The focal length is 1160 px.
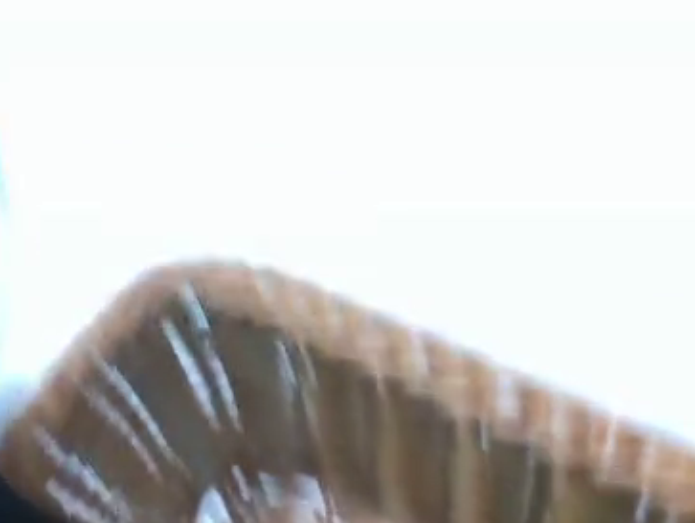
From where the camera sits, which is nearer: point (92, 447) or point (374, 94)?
point (92, 447)

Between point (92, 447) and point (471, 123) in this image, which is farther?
point (471, 123)

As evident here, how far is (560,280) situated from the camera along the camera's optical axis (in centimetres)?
35.3

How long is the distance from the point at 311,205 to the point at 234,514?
0.106 metres

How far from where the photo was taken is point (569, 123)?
0.371 m

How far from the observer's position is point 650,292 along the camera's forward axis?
1.138ft

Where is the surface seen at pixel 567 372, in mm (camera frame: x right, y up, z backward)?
(62, -32, -337)

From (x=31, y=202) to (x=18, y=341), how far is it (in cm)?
5.0

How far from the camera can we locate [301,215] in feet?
1.229

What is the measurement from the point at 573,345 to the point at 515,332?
1.6 cm

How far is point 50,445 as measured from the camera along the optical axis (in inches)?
10.29

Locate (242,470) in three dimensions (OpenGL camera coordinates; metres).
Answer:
(-0.029, -0.058, -0.320)

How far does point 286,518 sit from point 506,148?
5.32 inches

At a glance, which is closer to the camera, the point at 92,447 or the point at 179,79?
the point at 92,447

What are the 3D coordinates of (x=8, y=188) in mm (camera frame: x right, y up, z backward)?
(-117, 25, -398)

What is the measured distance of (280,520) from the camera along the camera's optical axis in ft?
1.046

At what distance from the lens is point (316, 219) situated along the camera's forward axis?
37.3cm

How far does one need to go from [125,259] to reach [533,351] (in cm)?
13.5

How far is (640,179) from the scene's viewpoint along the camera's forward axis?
0.362 metres

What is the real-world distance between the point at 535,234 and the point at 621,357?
0.154 ft

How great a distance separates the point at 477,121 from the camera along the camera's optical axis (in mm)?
376
